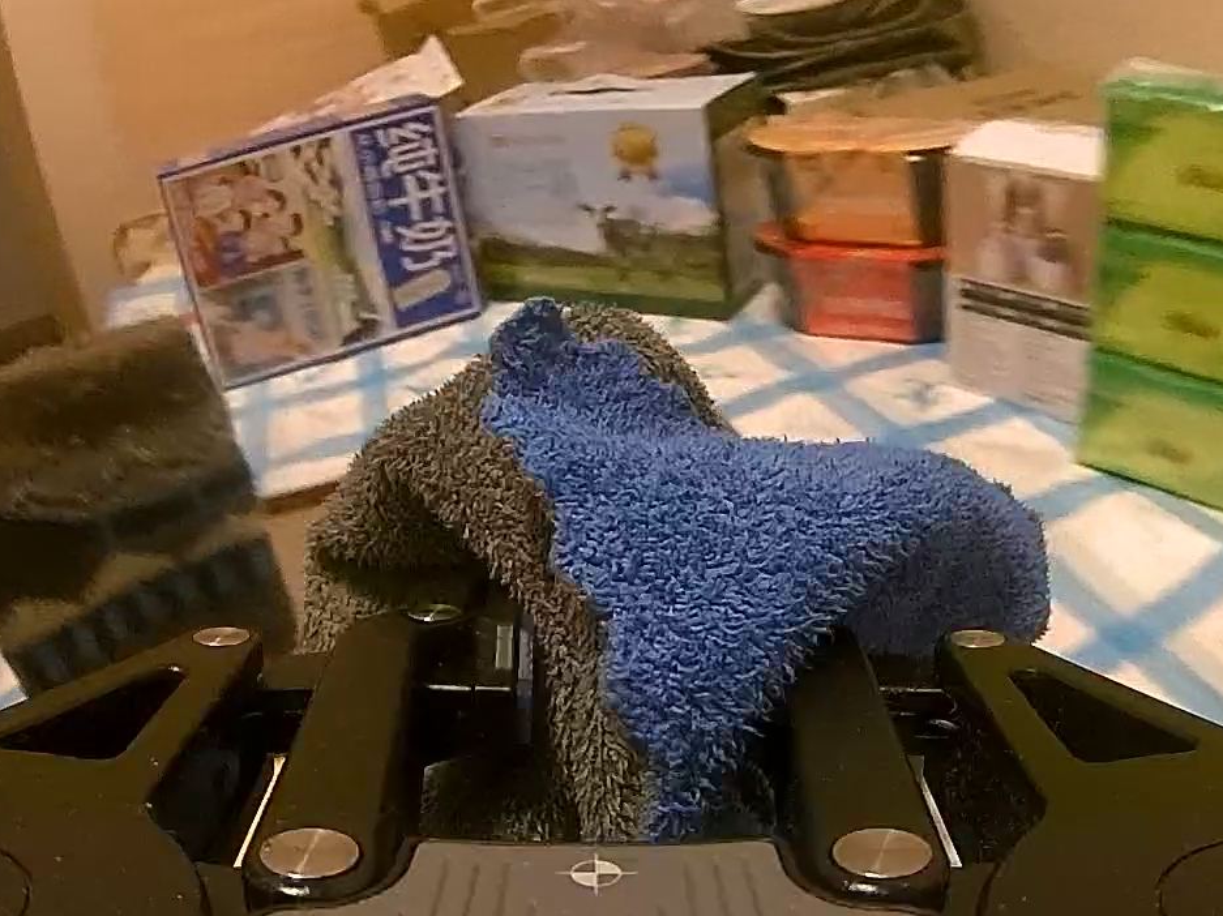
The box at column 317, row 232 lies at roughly 90.1cm from the camera.
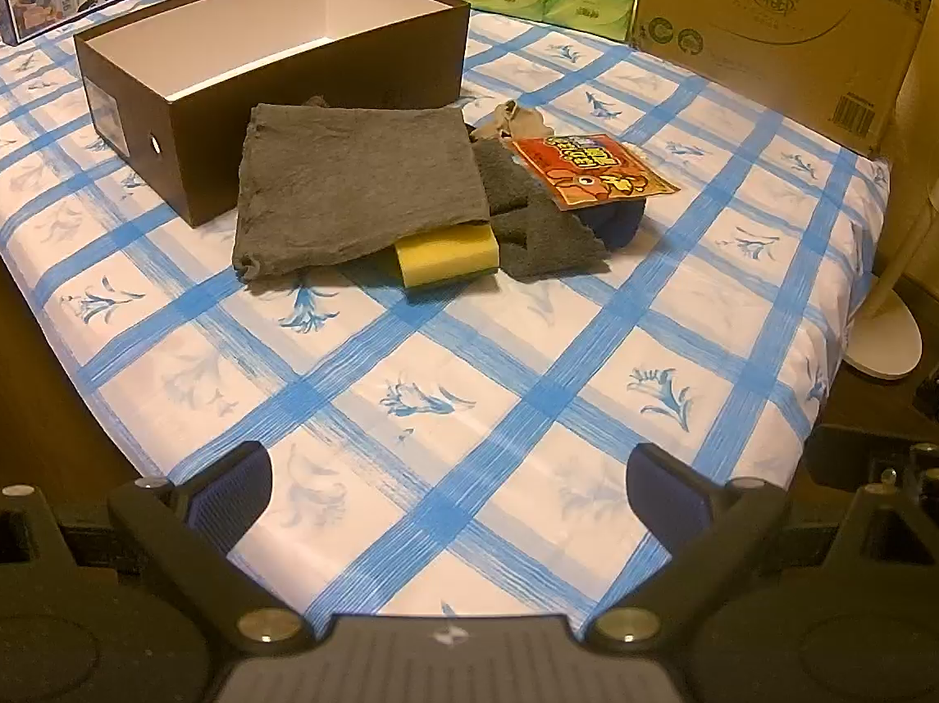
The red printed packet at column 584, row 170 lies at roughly 48.9cm from the camera.
